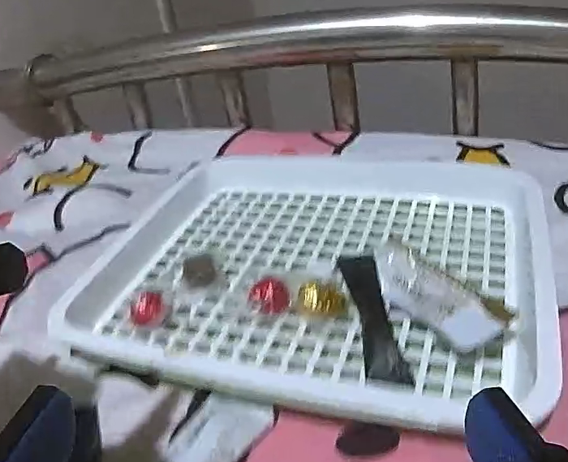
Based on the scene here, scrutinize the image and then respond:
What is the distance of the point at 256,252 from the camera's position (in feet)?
1.249

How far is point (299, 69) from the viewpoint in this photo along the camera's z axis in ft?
5.375

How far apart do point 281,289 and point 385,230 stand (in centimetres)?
11.0

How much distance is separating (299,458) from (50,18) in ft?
2.803

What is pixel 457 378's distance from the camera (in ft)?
0.820

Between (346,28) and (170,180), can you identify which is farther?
(170,180)

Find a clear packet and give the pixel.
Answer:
(440, 297)

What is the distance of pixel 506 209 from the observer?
0.376 meters

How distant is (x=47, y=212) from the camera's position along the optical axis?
50.5 centimetres

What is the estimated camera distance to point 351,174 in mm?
431

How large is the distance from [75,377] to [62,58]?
50.5 centimetres

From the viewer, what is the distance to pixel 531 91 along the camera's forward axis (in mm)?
1363

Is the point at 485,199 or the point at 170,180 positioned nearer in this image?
the point at 485,199

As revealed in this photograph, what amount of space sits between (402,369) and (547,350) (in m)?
0.079

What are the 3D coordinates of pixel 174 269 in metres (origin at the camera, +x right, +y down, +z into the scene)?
(-0.084, 0.029, 0.380)

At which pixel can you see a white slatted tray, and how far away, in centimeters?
(541, 277), 27.0 centimeters

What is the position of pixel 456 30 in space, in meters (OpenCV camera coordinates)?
(0.176, -0.205, 0.460)

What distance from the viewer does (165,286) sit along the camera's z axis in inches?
14.28

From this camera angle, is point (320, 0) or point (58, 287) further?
point (320, 0)

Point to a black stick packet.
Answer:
(375, 325)
